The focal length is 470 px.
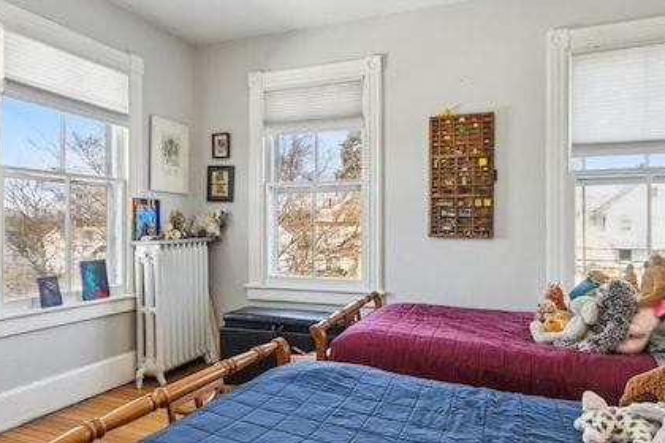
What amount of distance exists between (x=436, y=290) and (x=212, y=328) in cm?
185

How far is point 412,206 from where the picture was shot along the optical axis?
3288 millimetres

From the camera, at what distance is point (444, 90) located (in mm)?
3206

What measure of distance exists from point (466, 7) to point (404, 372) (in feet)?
8.05

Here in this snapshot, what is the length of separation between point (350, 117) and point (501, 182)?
1165mm

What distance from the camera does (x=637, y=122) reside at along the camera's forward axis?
279cm

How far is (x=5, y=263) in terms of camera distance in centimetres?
261

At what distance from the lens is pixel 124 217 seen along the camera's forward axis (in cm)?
333

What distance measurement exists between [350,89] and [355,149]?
1.45ft

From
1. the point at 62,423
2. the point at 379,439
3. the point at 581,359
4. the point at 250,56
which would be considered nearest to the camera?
the point at 379,439

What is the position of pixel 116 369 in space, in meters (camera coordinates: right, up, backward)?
(-1.50, -1.03, -3.26)

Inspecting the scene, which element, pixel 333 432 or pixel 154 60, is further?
pixel 154 60

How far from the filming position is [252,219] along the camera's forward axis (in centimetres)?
373

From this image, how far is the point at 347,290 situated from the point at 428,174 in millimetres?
1028

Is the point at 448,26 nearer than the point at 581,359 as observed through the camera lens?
No

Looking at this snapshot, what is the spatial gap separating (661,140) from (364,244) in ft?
6.34

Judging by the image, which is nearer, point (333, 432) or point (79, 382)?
point (333, 432)

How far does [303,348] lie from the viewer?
3.10 meters

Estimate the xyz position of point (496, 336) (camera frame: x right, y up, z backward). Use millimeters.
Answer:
(747, -523, -2129)

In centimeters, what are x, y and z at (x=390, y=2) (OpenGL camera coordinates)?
(39, 148, -317)

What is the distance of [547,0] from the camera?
2.97m

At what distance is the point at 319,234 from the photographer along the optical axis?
11.9 feet

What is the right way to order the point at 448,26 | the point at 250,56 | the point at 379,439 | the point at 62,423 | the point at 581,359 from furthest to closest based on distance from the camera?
the point at 250,56 → the point at 448,26 → the point at 62,423 → the point at 581,359 → the point at 379,439
